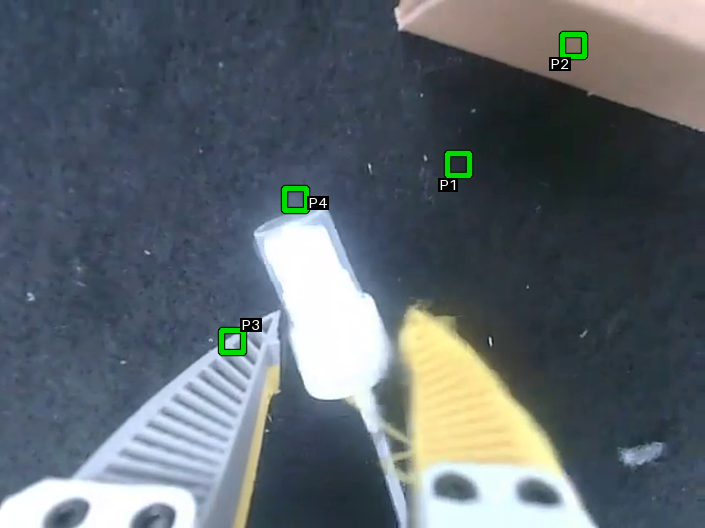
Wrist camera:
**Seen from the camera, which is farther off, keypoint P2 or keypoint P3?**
keypoint P3

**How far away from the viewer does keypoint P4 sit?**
12.3 centimetres

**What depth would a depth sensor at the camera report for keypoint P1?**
12.5 centimetres

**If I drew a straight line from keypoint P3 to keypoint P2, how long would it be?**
8.9 centimetres

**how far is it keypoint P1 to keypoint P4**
4.2 centimetres

